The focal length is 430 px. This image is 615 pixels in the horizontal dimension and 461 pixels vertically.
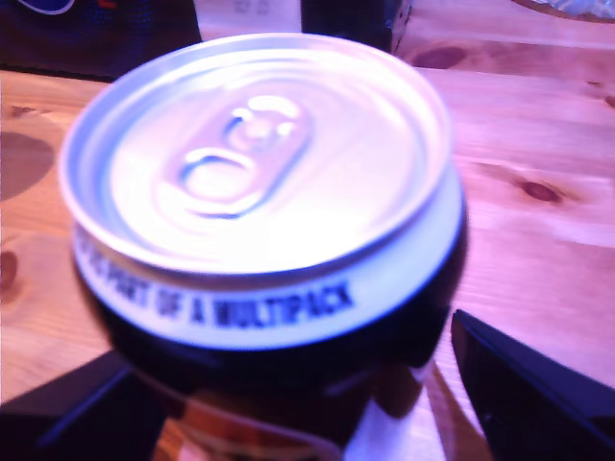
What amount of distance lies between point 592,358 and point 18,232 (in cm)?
24.6

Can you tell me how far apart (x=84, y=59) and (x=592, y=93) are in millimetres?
318

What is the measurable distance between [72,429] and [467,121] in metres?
0.237

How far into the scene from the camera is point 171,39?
255mm

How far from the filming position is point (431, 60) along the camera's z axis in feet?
0.977

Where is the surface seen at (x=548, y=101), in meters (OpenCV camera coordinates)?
(0.139, -0.078, 0.259)

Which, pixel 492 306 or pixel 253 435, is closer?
pixel 253 435

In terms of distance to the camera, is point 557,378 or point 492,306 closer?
point 557,378

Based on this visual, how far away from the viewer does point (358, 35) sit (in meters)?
0.234

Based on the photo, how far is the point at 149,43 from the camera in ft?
0.858

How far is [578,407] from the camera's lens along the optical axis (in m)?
0.080

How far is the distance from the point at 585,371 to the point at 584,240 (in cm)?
6.3

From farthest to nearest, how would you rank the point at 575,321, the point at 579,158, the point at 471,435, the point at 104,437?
1. the point at 579,158
2. the point at 575,321
3. the point at 471,435
4. the point at 104,437

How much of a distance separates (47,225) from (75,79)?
0.461ft

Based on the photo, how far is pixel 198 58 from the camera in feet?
0.228

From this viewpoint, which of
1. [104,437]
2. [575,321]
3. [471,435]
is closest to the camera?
[104,437]

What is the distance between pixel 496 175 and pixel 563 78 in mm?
111

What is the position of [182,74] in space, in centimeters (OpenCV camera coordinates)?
(-2.1, -2.5, 6.8)

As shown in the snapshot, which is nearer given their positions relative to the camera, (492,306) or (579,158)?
(492,306)

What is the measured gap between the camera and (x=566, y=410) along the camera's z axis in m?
0.081

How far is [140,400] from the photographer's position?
10.1cm

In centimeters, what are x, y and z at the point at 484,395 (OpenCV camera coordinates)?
(4.4, 4.1, 11.2)

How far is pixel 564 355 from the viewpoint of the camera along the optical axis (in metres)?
0.154
